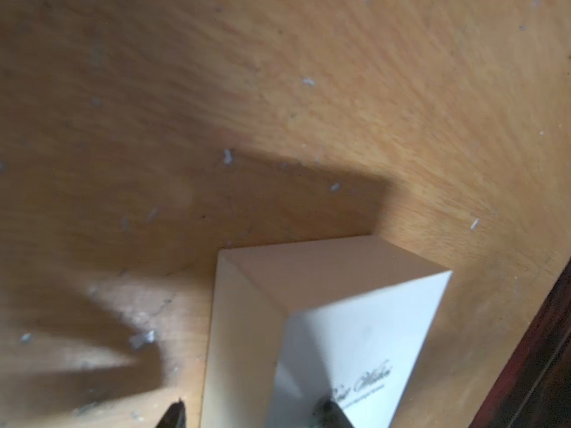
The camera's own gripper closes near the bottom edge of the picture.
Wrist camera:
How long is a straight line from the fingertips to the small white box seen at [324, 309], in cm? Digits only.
4.5

